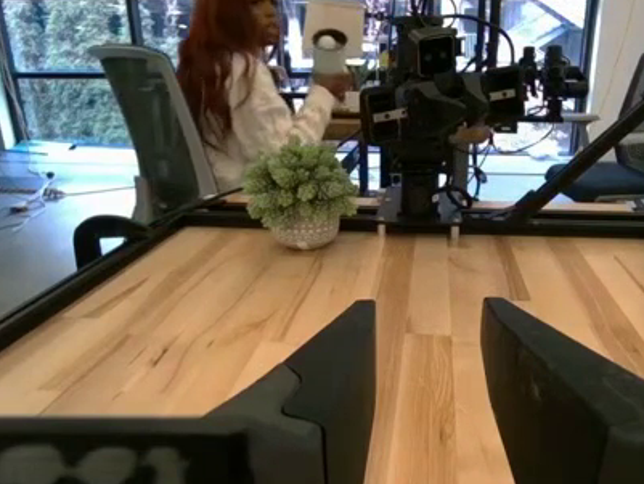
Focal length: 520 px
Does the gap between the lens and pixel (84, 118) exceed 3 meters? True or false?
true
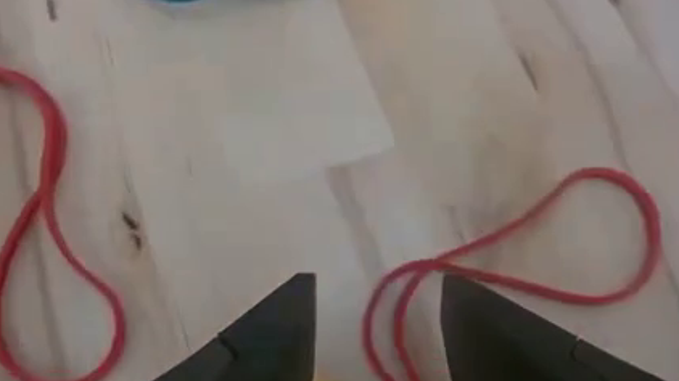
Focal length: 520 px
Does the gap between the lens and pixel (655, 177) exceed 0.06 meters? True or false?
true
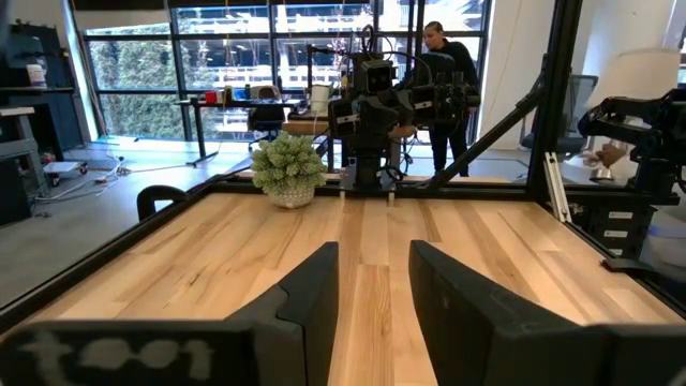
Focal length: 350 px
Does the gap between the lens and pixel (591, 323) exceed 0.7 meters? True or false?
false
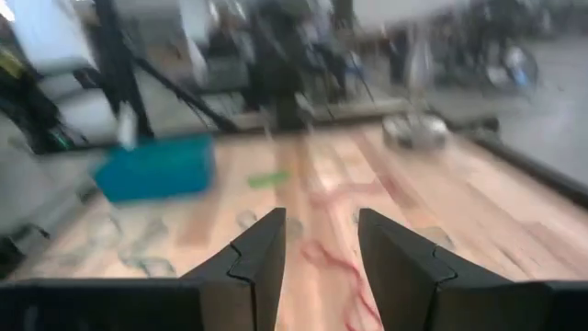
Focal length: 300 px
Does the gap between the lens and pixel (204, 199) exceed 1 meter? True or false?
false
